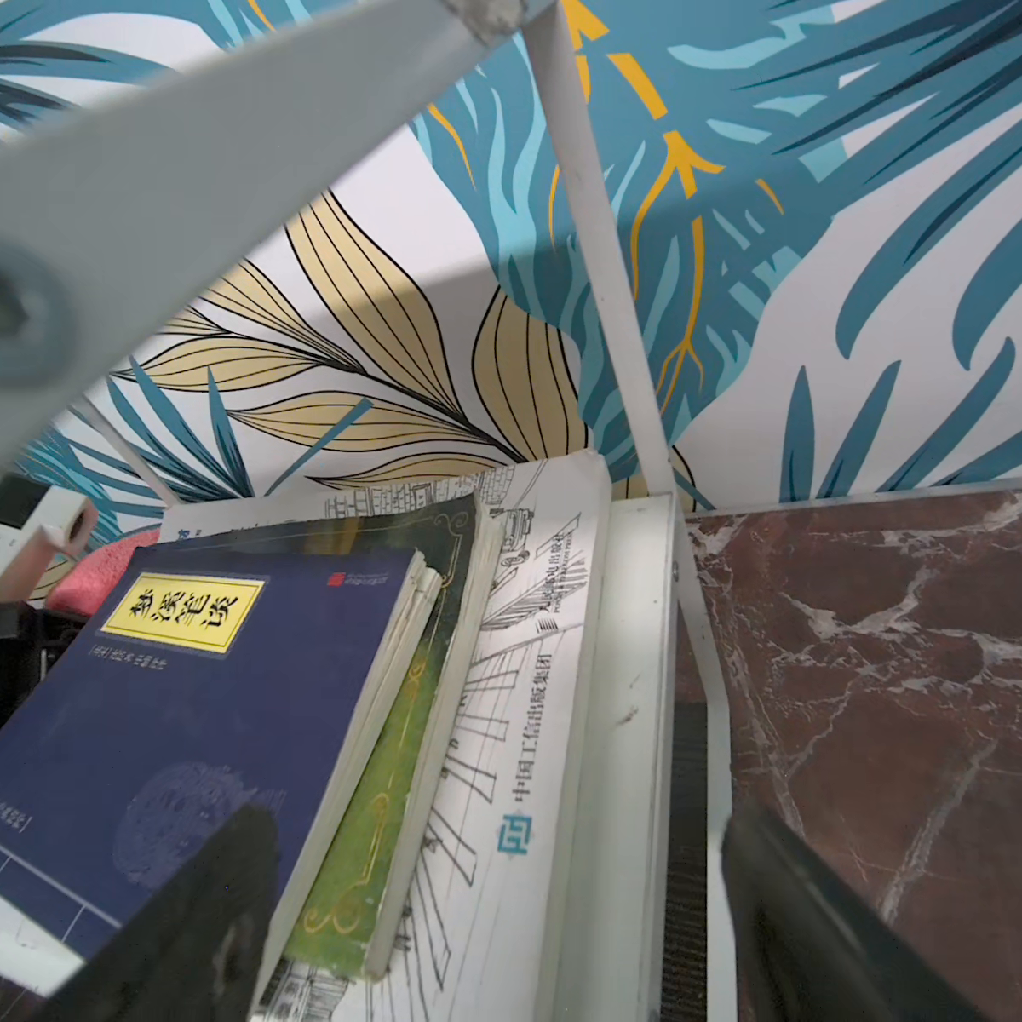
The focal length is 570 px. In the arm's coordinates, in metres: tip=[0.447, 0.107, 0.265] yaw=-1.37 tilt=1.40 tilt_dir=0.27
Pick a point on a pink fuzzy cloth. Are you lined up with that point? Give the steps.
Pink fuzzy cloth: at (82, 590)
Where the gripper would land, going straight down: (610, 979)
Gap right in the image ~ -0.276 m
Gap up in the image ~ 0.188 m
Image right, in the arm's axes = (cos(yaw), sin(yaw)) = (cos(-1.37), sin(-1.37)) = (0.199, -0.980)
Image up, in the arm's axes = (-sin(yaw), cos(yaw)) = (0.980, 0.199)
Move = gap right * image right + gap up * image up = -0.276 * (0.199, -0.980) + 0.188 * (0.980, 0.199) = (0.129, 0.308) m
New position = tip + move = (0.447, 0.107) + (0.129, 0.308) = (0.576, 0.415) m
Distance to move = sqrt(0.129**2 + 0.308**2) = 0.334 m
Lined up (within 0.02 m)? 0.334 >= 0.02, so no
